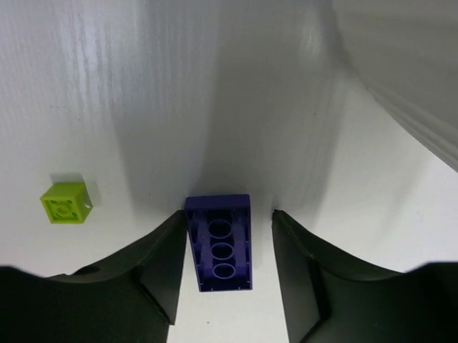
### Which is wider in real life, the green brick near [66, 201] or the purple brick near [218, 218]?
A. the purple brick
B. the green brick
A. the purple brick

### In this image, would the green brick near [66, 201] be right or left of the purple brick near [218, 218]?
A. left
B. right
A. left

